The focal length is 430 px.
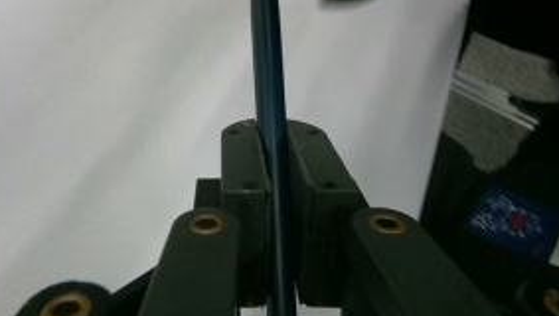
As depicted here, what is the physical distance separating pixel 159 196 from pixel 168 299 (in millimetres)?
119

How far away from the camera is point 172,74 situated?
200mm

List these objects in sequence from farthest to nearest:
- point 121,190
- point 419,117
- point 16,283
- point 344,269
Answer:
point 419,117 > point 121,190 > point 16,283 > point 344,269

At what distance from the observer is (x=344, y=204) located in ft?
0.26

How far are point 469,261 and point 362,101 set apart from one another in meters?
0.12

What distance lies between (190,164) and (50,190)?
56 millimetres

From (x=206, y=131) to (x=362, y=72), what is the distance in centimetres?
9.9

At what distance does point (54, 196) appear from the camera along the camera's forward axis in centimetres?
15.6

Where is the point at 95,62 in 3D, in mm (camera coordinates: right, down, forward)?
(-86, -45, 191)

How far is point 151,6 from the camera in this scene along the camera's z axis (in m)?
0.22

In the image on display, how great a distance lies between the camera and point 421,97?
0.798 feet

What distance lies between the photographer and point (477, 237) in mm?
272

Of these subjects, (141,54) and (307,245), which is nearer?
(307,245)

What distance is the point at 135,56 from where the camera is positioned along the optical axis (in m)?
0.20

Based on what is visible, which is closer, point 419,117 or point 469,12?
point 419,117

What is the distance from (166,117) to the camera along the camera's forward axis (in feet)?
0.62

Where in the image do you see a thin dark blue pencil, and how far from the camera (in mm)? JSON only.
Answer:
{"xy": [269, 76], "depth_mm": 107}

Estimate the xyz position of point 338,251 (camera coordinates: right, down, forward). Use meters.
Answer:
(0.011, 0.017, 0.082)
